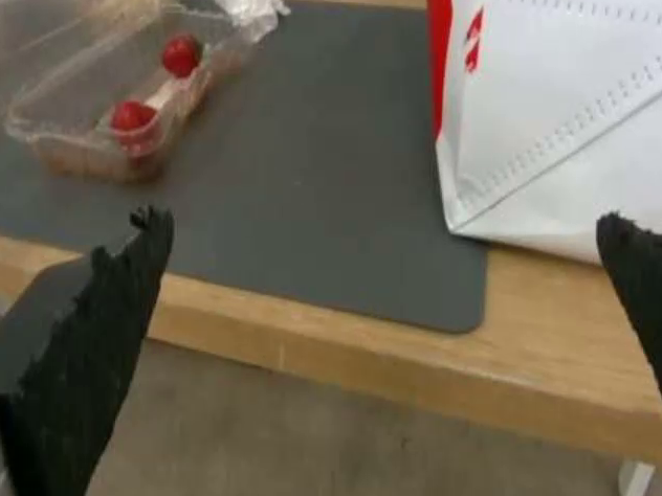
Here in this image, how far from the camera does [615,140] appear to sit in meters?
0.224

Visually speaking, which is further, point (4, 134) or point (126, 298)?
point (4, 134)

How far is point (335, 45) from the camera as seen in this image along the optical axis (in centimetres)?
49.0

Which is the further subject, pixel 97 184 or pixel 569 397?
pixel 97 184

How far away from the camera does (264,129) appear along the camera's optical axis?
375mm

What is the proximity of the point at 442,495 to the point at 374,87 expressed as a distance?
91.5 cm

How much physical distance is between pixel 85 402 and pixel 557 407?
0.195 meters

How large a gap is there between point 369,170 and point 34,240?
20.2 centimetres

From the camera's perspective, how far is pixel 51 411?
3.09 inches

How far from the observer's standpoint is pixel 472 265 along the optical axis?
0.270 meters

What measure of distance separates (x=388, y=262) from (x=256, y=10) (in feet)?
1.017

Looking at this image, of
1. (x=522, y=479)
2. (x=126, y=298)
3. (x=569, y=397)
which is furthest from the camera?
(x=522, y=479)

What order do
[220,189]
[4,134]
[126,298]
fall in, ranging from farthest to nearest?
[4,134]
[220,189]
[126,298]

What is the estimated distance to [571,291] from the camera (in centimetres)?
25.6

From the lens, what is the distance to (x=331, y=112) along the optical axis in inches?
15.47

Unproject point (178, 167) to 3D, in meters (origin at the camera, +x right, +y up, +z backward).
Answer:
(-0.102, 0.040, -0.341)

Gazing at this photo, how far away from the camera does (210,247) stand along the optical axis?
11.26 inches

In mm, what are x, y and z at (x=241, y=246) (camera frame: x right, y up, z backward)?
(-50, 1, -287)

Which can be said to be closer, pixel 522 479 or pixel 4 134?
pixel 4 134

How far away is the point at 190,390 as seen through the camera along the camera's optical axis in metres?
1.333

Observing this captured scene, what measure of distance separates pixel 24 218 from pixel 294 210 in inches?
6.34

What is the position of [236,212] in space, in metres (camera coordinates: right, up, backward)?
(-0.057, 0.016, -0.308)

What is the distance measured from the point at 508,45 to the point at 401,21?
327mm
